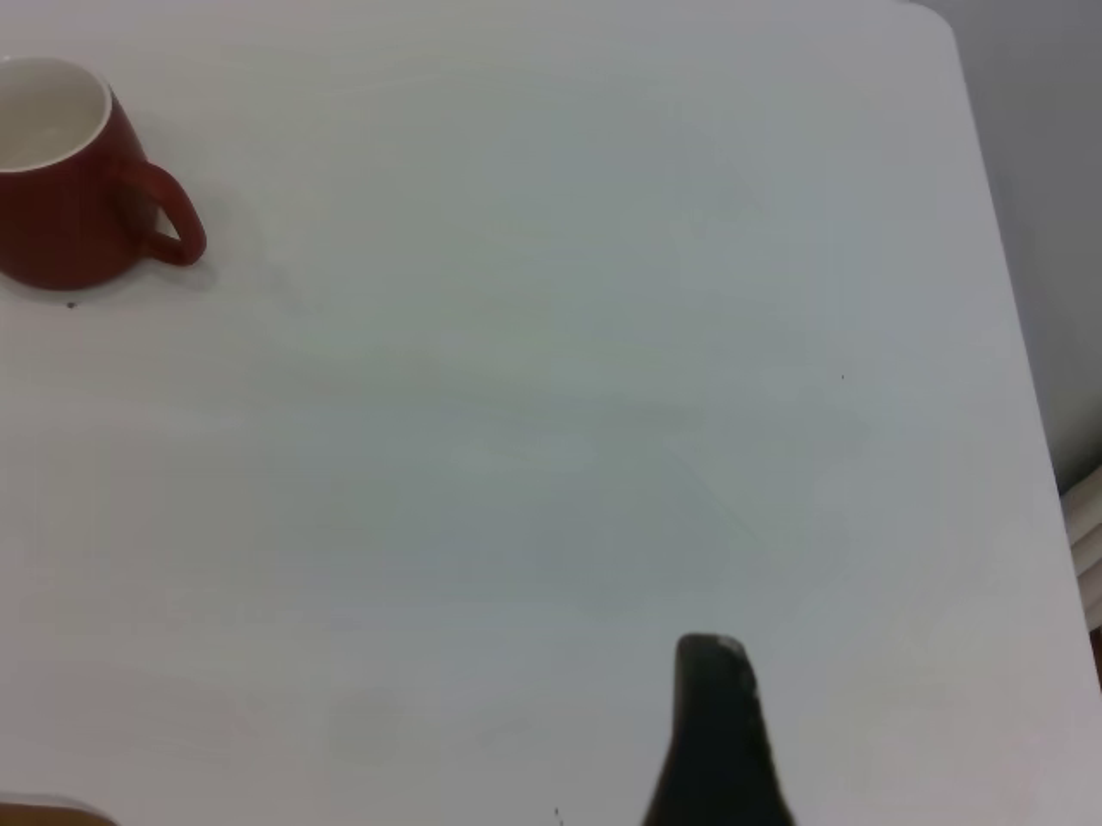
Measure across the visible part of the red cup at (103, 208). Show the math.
Physical size ≈ 10.2 cm
Edges: (103, 80), (103, 281)
Size in the image = 281 - 80 = 201 px
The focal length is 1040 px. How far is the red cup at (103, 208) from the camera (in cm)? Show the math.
Distance from the camera = focal length × physical size / size in the image = 1040 × 10.2 / 201 = 52.8 cm
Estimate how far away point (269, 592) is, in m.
0.483
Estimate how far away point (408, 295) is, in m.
0.571
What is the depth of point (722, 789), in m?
0.092
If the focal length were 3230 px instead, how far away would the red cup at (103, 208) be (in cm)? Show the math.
Distance from the camera = focal length × physical size / size in the image = 3230 × 10.2 / 201 = 163.9 cm
